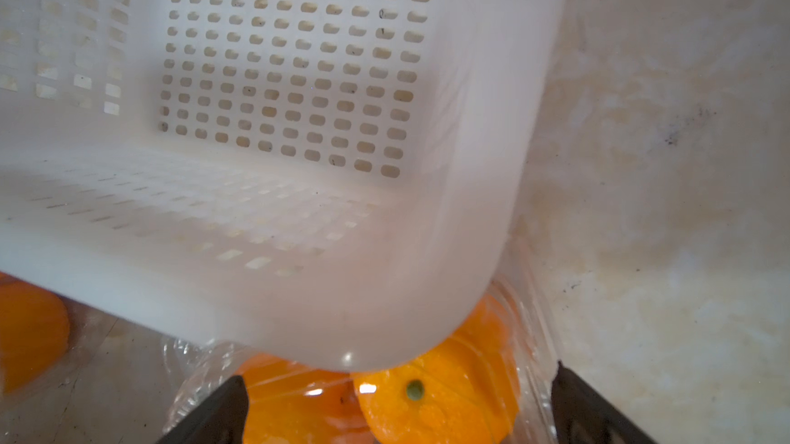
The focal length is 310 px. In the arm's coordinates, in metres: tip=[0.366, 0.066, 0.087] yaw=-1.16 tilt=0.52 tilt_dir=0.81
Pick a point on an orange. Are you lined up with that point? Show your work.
Orange: at (439, 406)
Spot straight below the gripper: (407, 359)
Gap right in the picture ≈ 0.013 m
Gap up in the picture ≈ -0.016 m
Picture right, in the arm's axes = (cos(yaw), sin(yaw)) = (cos(-1.16), sin(-1.16)) = (0.399, -0.917)
Picture up, in the arm's axes = (-sin(yaw), cos(yaw)) = (0.917, 0.399)
Move = gap right × picture right + gap up × picture up = 0.013 × (0.399, -0.917) + (-0.016) × (0.917, 0.399) = (-0.009, -0.018) m
Goal = tip + move = (0.366, 0.066) + (-0.009, -0.018) = (0.357, 0.048) m
Distance to move = √((-0.009)² + (-0.018)²) = 0.02012 m
Lined up (within 0.02 m)? 0.02012 ≥ 0.02, so no
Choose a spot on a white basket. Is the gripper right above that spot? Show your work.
White basket: at (241, 136)
Spot straight below the gripper: (407, 359)
Gap right in the picture ≈ -0.119 m
Gap up in the picture ≈ 0.103 m
Picture right, in the arm's axes = (cos(yaw), sin(yaw)) = (cos(-1.16), sin(-1.16)) = (0.399, -0.917)
Picture up, in the arm's axes = (-sin(yaw), cos(yaw)) = (0.917, 0.399)
Move = gap right × picture right + gap up × picture up = -0.119 × (0.399, -0.917) + 0.103 × (0.917, 0.399) = (0.047, 0.150) m
Goal = tip + move = (0.366, 0.066) + (0.047, 0.150) = (0.413, 0.216) m
Distance to move = √(0.047² + 0.150²) = 0.157 m
Lined up (within 0.02 m)? 0.157 ≥ 0.02, so no
